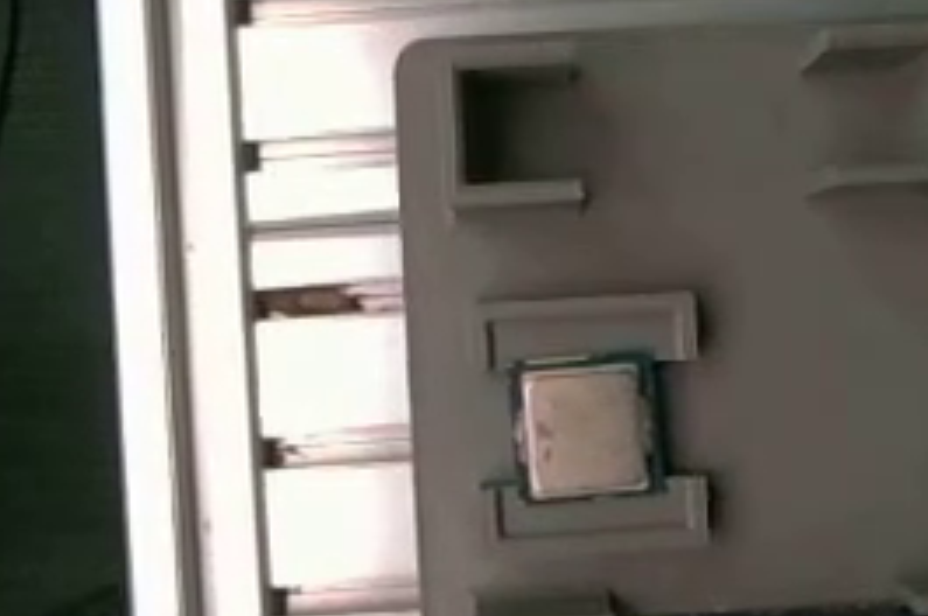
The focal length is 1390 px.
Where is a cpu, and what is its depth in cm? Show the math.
Location: (576, 432)
Endpoints: (583, 357), (594, 500)
Span in the image = √((594 − 583)² + (500 − 357)²) = 143 px
Physical span ≈ 3.6 cm
Distance from the camera = focal length × physical span / span in the image = 1390 × 3.6 / 143 = 35.0 cm
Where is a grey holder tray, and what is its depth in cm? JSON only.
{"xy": [849, 236], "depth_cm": 36.9}
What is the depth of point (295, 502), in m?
0.370
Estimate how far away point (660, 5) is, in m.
0.379
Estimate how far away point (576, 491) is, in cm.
35.2
